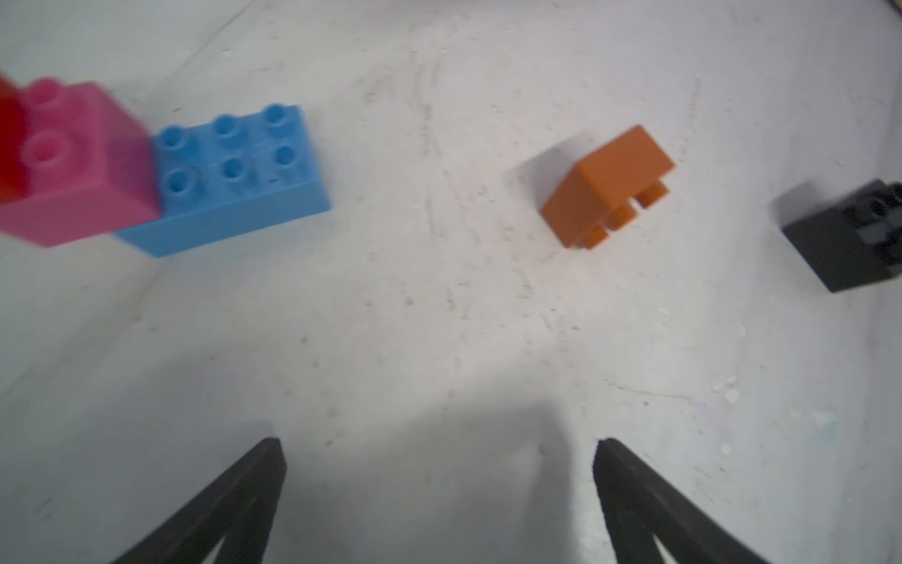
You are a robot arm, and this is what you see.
how wide the orange-brown brick at (618, 175) is? (Unit: millimetres) No need to be exact. Number only. Answer: 25
What distance is the orange-brown brick at (618, 175) from the camera at? (Unit: millimetres) No need to be exact. Number only. Answer: 105
For this image, determine the depth of the long light-blue studded plastic brick at (239, 181). (Unit: millimetres) No need to be exact. Number only. Answer: 99
What's the camera depth reading for the pink brick at (86, 155)? (Unit: millimetres) No need to be exact. Number only. Answer: 79
